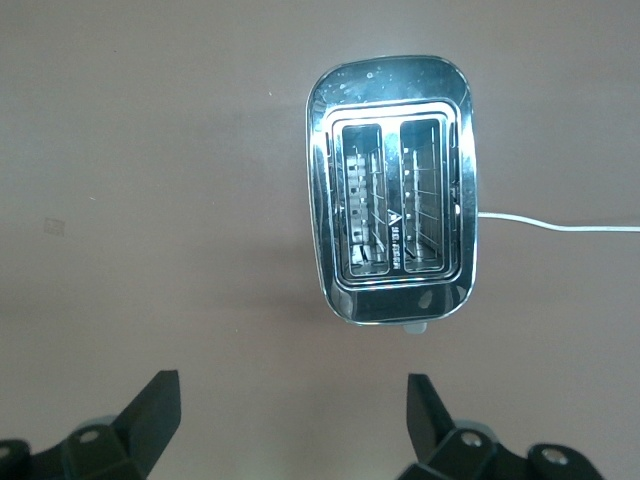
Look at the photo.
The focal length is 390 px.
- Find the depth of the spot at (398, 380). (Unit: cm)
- 58.3 centimeters.
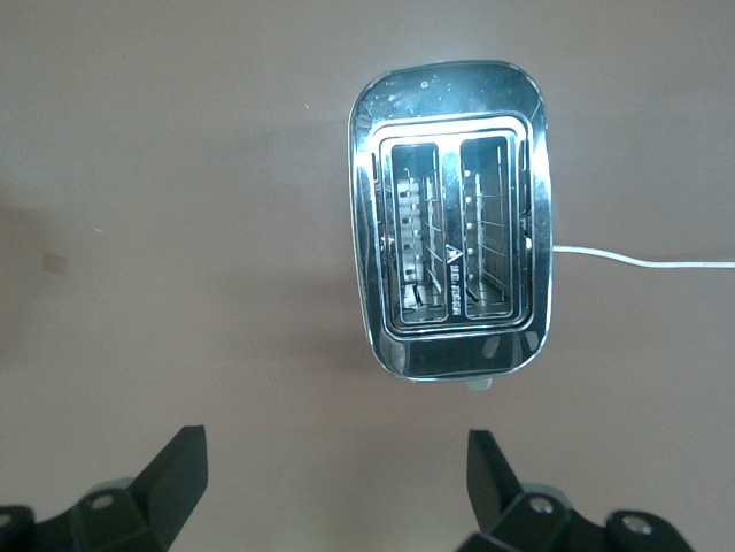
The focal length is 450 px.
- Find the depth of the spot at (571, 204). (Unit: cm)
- 51.6 centimeters.
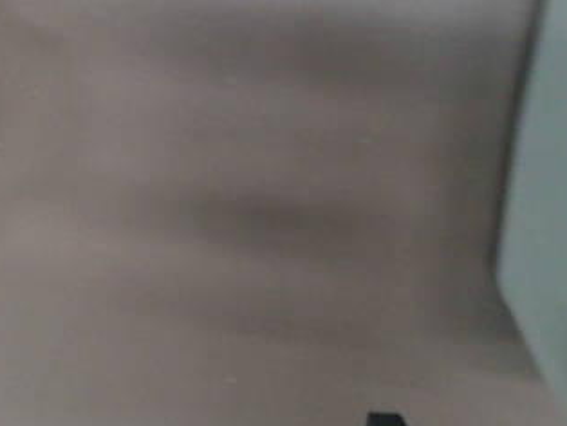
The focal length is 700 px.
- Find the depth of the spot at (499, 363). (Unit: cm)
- 42.7 centimeters.
